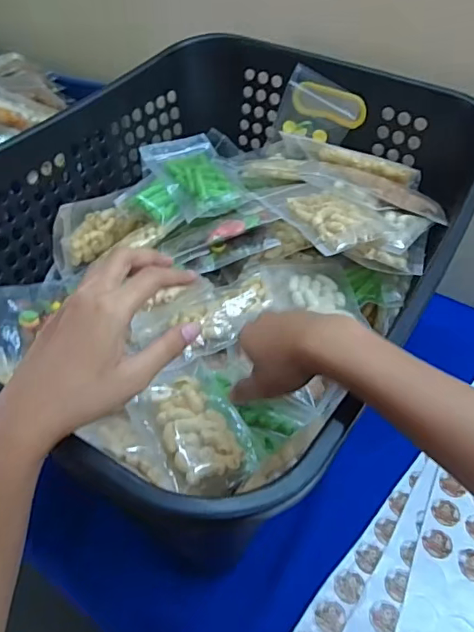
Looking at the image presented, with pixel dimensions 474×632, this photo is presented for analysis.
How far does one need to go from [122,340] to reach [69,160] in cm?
39.7

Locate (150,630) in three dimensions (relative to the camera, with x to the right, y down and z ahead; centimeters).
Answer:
(-9.2, 32.8, 53.6)

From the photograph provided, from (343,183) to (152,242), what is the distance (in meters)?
0.241

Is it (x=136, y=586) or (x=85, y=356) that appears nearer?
(x=85, y=356)

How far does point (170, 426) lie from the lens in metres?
0.446

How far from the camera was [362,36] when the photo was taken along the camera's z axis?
0.660 metres

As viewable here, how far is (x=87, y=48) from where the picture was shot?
3.282ft

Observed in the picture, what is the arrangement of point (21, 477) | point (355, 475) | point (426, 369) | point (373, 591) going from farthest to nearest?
point (355, 475) → point (373, 591) → point (426, 369) → point (21, 477)

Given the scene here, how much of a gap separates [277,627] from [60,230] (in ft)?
1.629

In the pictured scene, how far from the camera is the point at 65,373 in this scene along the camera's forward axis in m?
0.264

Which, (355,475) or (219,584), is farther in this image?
(355,475)

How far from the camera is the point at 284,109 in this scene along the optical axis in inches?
26.66

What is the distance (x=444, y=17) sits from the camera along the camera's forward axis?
600mm

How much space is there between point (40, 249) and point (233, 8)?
44.1cm

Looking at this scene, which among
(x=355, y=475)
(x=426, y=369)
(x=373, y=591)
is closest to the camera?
(x=426, y=369)

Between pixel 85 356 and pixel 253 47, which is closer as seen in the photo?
pixel 85 356

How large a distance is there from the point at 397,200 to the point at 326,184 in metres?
0.083

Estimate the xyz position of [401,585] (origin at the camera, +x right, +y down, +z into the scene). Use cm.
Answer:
(17.5, 28.7, 55.3)

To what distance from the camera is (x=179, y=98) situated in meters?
0.695

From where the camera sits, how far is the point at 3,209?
21.03 inches

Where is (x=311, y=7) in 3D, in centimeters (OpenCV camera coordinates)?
(9.9, -41.9, 66.7)

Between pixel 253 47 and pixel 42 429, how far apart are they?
586 millimetres

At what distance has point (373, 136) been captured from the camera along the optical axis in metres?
0.640
